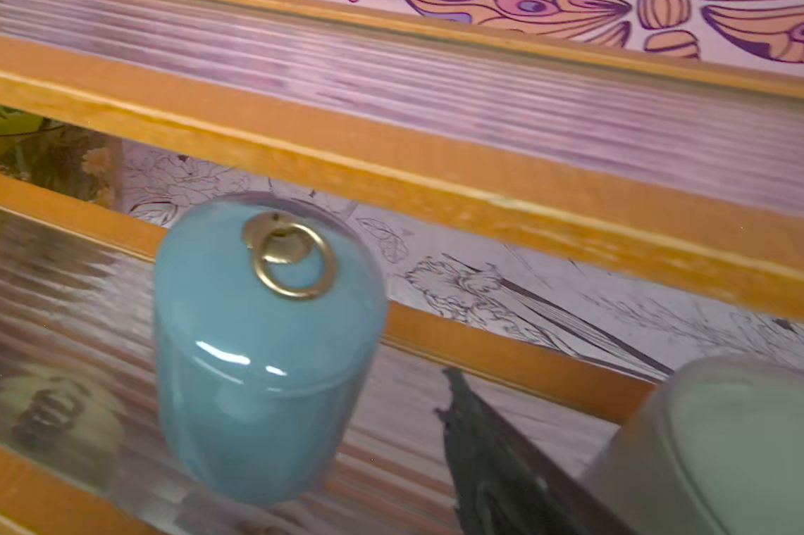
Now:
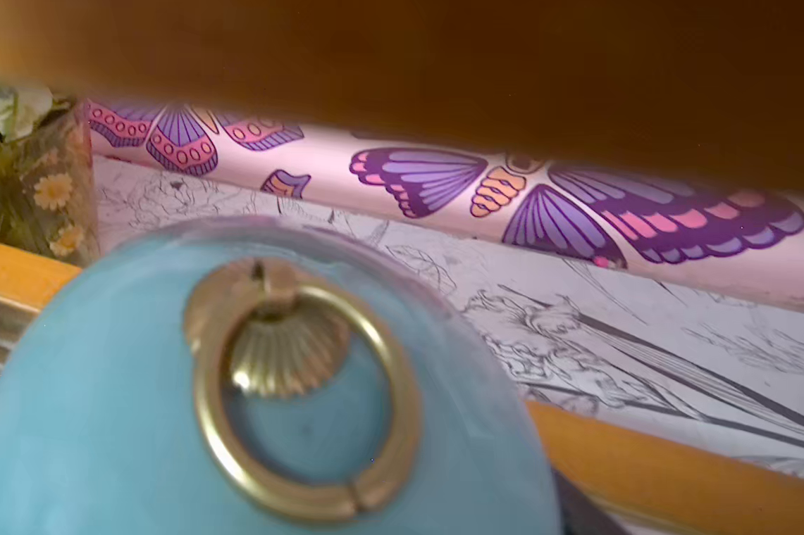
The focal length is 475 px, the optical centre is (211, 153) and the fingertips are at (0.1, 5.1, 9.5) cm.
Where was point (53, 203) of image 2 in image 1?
[96, 169]
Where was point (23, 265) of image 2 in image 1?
[95, 213]
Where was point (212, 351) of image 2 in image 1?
[257, 248]
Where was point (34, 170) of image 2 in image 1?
[83, 144]
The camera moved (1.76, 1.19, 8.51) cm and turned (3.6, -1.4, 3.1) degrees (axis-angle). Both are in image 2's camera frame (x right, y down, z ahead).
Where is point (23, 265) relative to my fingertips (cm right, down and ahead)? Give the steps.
Match in image 1: (95, 213)
Lens distortion: small
Without the rotation = (95, 213) rotated by (-3.6, 1.4, -3.1) degrees = (110, 249)
Parallax in x = 110 - 23 = 87 px
Pixels from centre = 110 - 211 = -101 px
Depth = (focal length * move right - pixels from centre * move ahead) / parallax = (475 * 1.76 - (-101) * 8.51) / 87 = (836 - (-859.51)) / 87 = 1695.51 / 87 = 19.5 cm
Right of the camera: about -7.7 cm
Down from the camera: about 4.3 cm
Offset = (right, down, depth) - fingertips = (-7.7, 4.3, 19.5) - (0.1, 5.1, 9.5) = (-7.8, -0.8, 10.0) cm
If I closed now, would that point be between the fingertips? no
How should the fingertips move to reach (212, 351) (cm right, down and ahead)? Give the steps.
Match in image 1: (257, 248)
Lens distortion: small
Without the rotation = (257, 248) rotated by (-3.6, 1.4, -3.1) degrees = (275, 277)
Parallax in y = 277 - 351 = -74 px
Pixels from centre = 277 - 153 = 124 px
Depth = (focal length * move down - pixels from centre * move ahead) / parallax = (475 * 1.19 - 124 * 8.51) / (-74) = (565.25 - 1055.24) / (-74) = -489.99 / (-74) = 6.6 cm
Right of the camera: about 0.0 cm
Down from the camera: about 2.6 cm
Offset = (right, down, depth) - fingertips = (0.0, 2.6, 6.6) - (0.1, 5.1, 9.5) = (-0.1, -2.5, -2.9) cm
If I closed now, would that point be between the fingertips? no
